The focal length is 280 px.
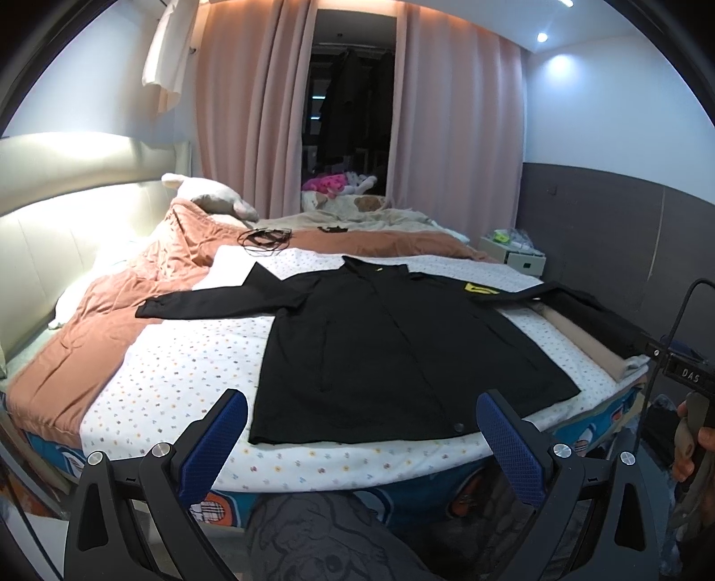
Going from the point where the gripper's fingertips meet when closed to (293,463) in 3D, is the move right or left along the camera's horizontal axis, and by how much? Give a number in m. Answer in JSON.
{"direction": "left", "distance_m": 0.081}

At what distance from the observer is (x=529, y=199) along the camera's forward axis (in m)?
1.899

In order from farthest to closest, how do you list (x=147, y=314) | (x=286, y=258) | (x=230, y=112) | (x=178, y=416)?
(x=230, y=112) → (x=286, y=258) → (x=147, y=314) → (x=178, y=416)

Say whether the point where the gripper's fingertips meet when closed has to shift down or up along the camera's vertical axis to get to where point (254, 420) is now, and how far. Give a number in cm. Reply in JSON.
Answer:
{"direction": "down", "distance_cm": 11.8}

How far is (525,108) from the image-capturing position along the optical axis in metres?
1.647

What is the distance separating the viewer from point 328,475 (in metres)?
0.298

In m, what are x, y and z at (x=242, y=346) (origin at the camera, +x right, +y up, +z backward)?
(-0.227, -0.073, -0.501)

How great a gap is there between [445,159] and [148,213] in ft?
6.511

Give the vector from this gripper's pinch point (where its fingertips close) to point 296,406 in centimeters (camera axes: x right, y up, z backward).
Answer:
(-8.7, -10.4, -23.6)

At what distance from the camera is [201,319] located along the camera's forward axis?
1.934 feet

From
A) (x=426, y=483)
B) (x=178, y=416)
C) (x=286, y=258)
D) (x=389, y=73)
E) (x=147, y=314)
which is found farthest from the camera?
(x=389, y=73)

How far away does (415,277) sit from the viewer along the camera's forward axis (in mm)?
917

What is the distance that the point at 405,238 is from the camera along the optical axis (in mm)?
1170

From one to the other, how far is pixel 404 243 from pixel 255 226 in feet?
2.681

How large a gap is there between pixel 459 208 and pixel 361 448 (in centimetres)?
202.0

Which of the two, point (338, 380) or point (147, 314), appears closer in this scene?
point (338, 380)

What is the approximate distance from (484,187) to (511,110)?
83.9 cm

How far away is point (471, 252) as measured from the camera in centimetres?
124.9

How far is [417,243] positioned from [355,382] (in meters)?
0.891

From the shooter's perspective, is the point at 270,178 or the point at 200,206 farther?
the point at 270,178

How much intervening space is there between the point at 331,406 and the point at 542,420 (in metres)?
0.367

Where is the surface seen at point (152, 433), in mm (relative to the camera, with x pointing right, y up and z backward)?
(-288, -174, -273)

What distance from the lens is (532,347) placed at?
1.781ft

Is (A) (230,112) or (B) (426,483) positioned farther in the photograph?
(A) (230,112)

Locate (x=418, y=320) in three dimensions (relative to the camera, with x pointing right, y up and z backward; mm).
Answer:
(143, -28, -638)

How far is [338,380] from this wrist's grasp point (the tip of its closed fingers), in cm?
31.1

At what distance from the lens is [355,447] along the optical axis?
32.5 centimetres
